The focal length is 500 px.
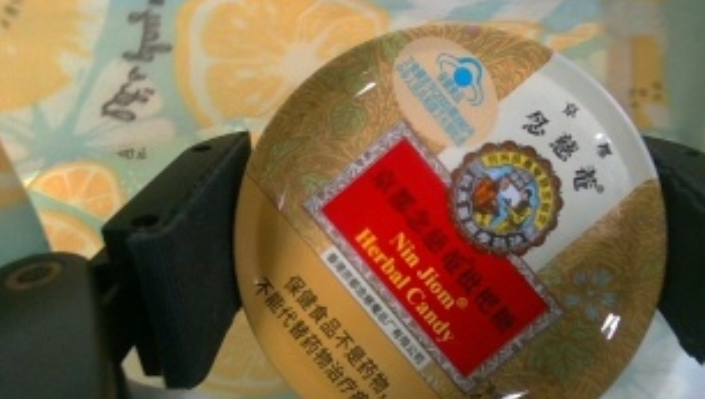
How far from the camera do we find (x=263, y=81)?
0.206 m

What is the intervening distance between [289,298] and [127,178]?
0.143 meters

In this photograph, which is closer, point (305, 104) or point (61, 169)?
point (305, 104)

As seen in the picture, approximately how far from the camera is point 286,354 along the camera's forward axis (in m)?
0.076

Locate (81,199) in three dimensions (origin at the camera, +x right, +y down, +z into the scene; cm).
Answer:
(-9.8, 0.0, 19.3)

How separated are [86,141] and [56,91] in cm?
2.7

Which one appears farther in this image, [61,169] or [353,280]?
[61,169]

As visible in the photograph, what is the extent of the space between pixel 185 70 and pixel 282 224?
0.515 ft

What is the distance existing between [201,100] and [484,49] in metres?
0.156

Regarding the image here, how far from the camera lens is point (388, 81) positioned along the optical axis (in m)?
0.073

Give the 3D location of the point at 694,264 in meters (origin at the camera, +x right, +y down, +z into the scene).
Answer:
(0.053, 0.010, 0.071)

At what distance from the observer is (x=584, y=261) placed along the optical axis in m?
0.070

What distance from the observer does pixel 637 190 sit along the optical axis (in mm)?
69

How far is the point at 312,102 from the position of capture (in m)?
0.075

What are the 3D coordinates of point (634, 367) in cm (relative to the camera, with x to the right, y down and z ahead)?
(9.4, 5.6, 15.6)

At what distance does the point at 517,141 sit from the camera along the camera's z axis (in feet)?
0.234

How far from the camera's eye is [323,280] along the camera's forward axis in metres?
0.075

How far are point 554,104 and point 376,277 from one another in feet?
0.119

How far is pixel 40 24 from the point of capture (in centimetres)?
21.8
